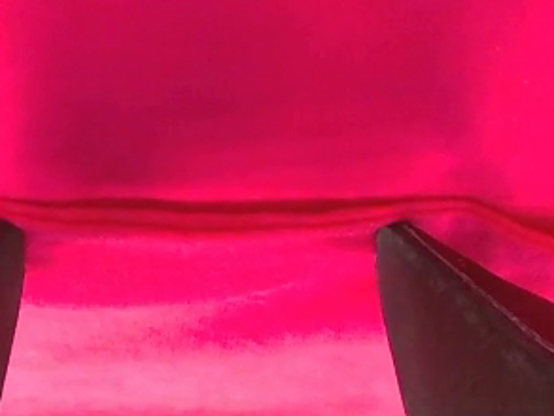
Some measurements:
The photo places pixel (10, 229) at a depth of 135 mm.
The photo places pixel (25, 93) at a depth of 108 mm.
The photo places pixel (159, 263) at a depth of 139 mm.
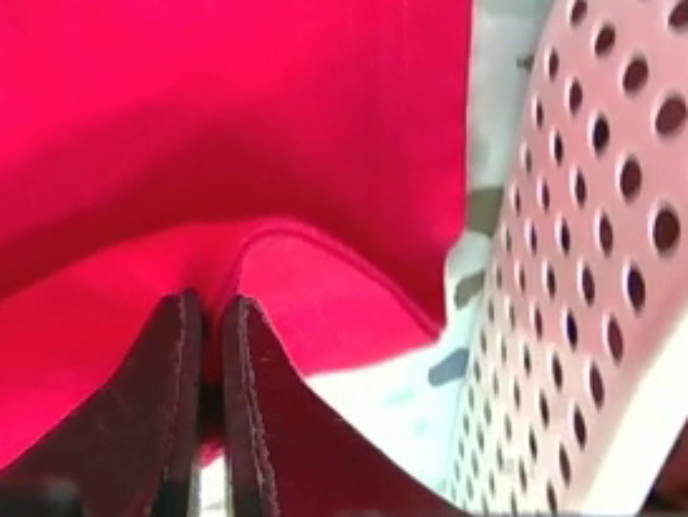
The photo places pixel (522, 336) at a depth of 208 mm.
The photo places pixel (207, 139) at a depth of 191 mm.
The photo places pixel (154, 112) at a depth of 185 mm.
